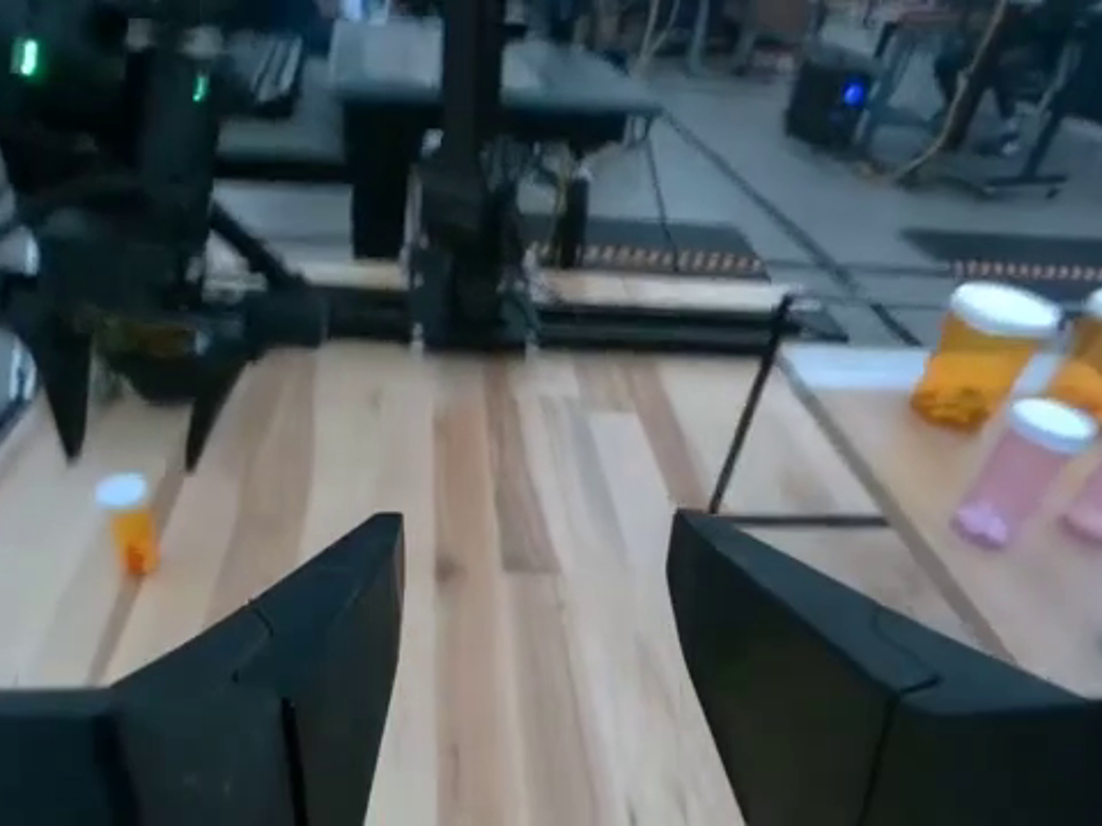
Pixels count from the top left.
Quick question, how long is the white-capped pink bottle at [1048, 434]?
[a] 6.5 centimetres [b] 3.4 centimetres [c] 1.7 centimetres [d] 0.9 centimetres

[a] 6.5 centimetres

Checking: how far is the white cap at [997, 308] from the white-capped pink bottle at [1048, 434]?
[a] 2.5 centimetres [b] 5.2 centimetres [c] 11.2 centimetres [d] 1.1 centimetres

[c] 11.2 centimetres

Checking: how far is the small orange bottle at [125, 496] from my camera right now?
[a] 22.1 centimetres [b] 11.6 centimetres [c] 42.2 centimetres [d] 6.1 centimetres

[c] 42.2 centimetres

